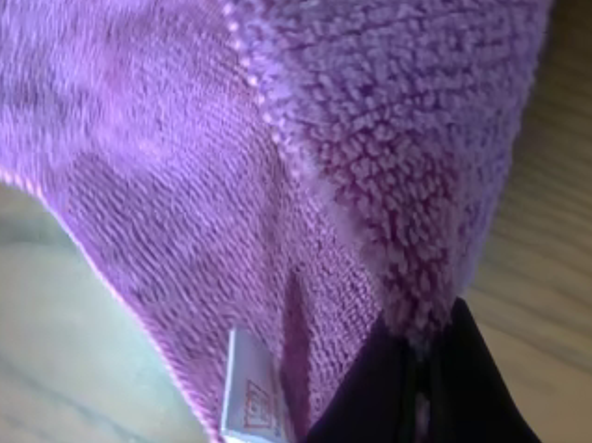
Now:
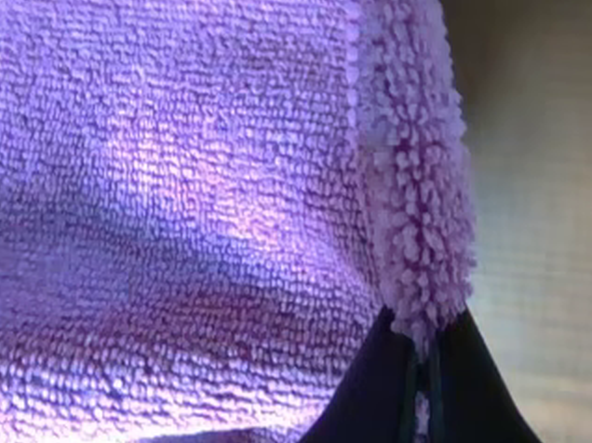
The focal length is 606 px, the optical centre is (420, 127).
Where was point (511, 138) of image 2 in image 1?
out of view
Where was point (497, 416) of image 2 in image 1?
on the gripper
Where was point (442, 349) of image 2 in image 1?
on the gripper
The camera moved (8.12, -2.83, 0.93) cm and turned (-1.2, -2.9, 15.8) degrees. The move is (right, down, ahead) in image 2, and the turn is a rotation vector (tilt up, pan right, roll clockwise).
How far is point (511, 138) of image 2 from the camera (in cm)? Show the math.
Match in image 1: out of view, so can't triangulate
Depth ≈ 14.5 cm
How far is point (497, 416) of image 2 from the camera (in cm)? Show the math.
Match in image 1: it moves with the camera, so can't triangulate
Depth ≈ 6.4 cm
